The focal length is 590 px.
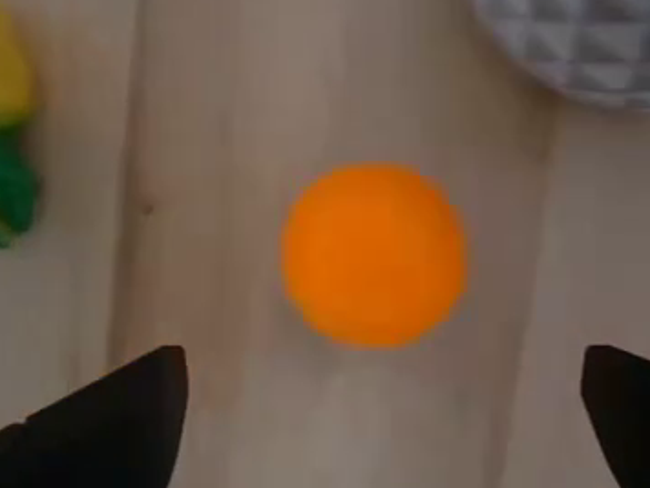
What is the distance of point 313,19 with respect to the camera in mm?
194

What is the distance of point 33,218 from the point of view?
19.4cm

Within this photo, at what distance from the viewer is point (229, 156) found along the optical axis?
195mm

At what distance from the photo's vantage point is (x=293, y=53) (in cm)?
19.4

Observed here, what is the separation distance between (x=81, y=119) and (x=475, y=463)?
17.6cm

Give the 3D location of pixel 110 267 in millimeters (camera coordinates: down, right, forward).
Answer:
(8, -71, 196)

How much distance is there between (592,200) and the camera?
199mm

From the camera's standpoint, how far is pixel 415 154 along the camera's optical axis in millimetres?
197

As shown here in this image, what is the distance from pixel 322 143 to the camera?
0.196 meters

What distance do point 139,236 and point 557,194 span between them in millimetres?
140

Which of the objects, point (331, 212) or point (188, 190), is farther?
point (188, 190)

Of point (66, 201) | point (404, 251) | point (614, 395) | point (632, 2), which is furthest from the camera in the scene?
point (66, 201)

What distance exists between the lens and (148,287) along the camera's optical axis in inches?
7.73

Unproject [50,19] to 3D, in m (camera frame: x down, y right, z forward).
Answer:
(-0.071, -0.087, 0.191)

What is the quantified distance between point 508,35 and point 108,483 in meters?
0.158

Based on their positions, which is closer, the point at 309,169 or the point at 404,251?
the point at 404,251

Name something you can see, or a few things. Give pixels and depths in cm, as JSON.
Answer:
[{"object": "orange ball", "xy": [373, 253], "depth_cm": 15.4}]
